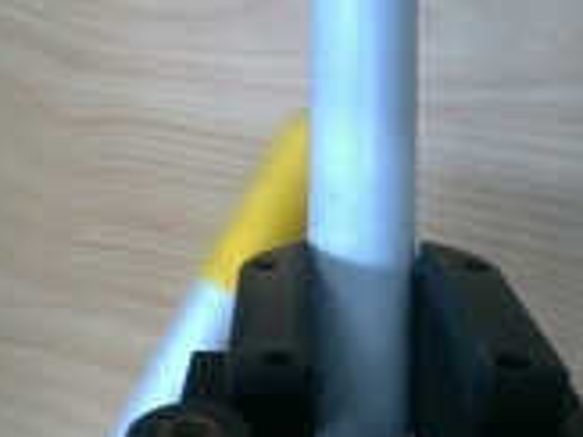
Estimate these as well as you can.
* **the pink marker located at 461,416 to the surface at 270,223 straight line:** pink marker not visible
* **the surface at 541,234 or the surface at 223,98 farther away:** the surface at 223,98
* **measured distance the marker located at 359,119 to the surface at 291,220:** 3 in
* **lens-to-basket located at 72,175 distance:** not in the image
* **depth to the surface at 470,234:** 7 in
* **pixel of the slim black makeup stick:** not in the image
